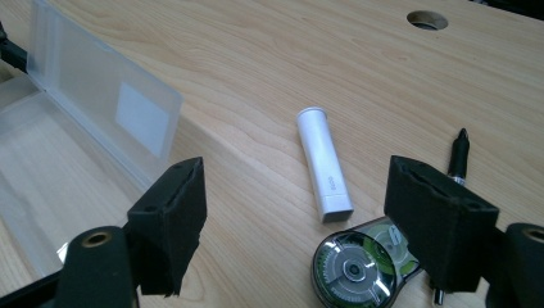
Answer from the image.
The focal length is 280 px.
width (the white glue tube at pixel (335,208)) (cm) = 2.1
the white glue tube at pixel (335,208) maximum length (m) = 0.089
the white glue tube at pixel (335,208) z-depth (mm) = 178
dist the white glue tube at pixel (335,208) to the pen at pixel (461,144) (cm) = 12.6
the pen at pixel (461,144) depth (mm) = 221
